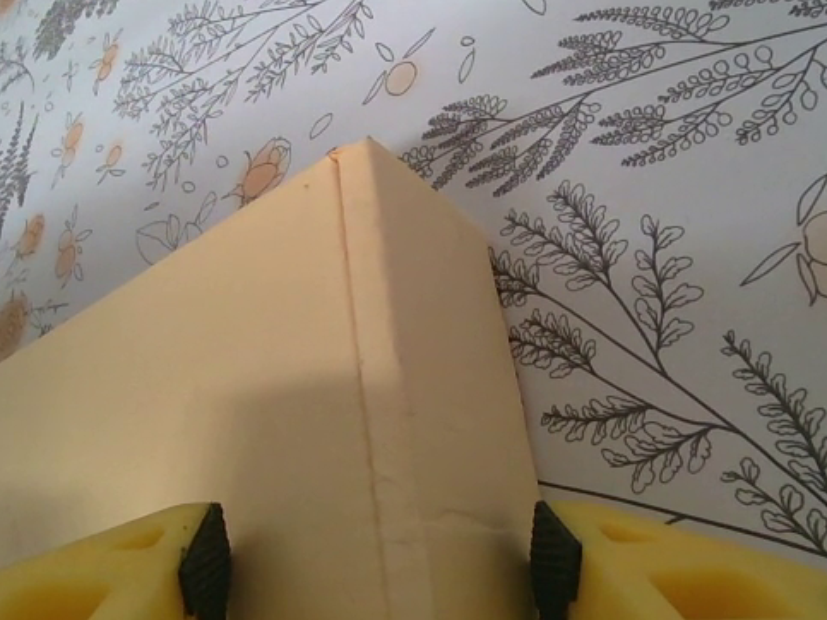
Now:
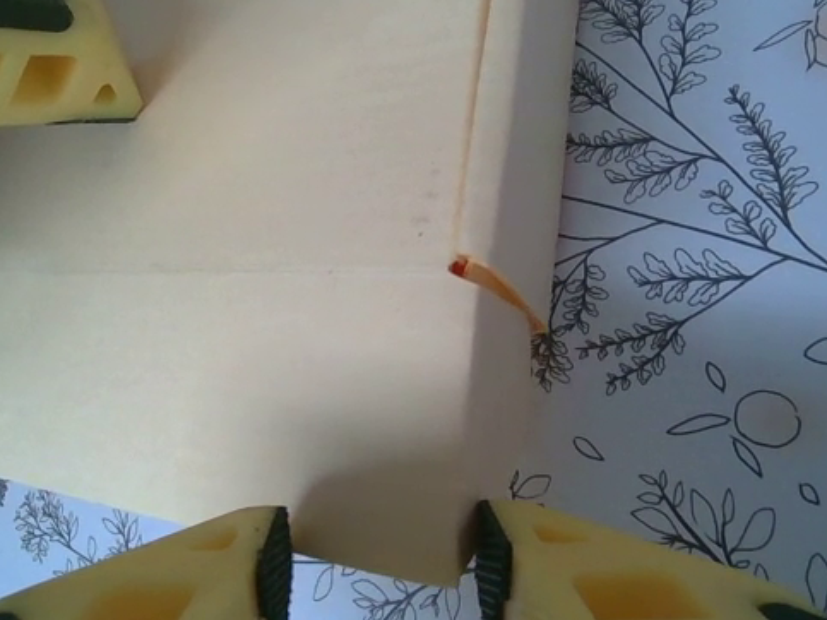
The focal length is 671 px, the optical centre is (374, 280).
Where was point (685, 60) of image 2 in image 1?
[665, 305]
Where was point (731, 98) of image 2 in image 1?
[729, 348]
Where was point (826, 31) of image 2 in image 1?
[820, 254]
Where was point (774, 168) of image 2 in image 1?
[805, 438]
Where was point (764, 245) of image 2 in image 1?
[819, 548]
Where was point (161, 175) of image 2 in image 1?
hidden
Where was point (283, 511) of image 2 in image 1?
on the gripper
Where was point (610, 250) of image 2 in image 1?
hidden
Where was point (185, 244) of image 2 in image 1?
out of view
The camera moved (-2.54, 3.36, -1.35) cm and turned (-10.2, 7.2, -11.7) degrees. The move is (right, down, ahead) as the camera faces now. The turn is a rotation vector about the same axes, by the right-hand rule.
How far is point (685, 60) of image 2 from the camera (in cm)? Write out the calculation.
In image 1: (665, 305)
Lens distortion: small
With the camera's turn undone = (665, 305) rotated by (10.2, -7.2, 11.7) degrees = (572, 235)
Parallax in y = 235 - 60 = 175 px
Pixels from centre = 235 - 280 = -45 px
Depth = (focal length × move down - pixels from centre × move ahead) / parallax = (671 × 3.36 - (-45) × (-1.35)) / 175 = (2254.56 - 60.75) / 175 = 2193.81 / 175 = 12.5 cm
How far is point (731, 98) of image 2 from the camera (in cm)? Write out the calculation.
In image 1: (729, 348)
Lens distortion: small
With the camera's turn undone = (729, 348) rotated by (10.2, -7.2, 11.7) degrees = (617, 286)
Parallax in y = 286 - 98 = 188 px
Pixels from centre = 286 - 280 = 6 px
Depth = (focal length × move down - pixels from centre × move ahead) / parallax = (671 × 3.36 - 6 × (-1.35)) / 188 = (2254.56 - (-8.1)) / 188 = 2262.66 / 188 = 12.0 cm
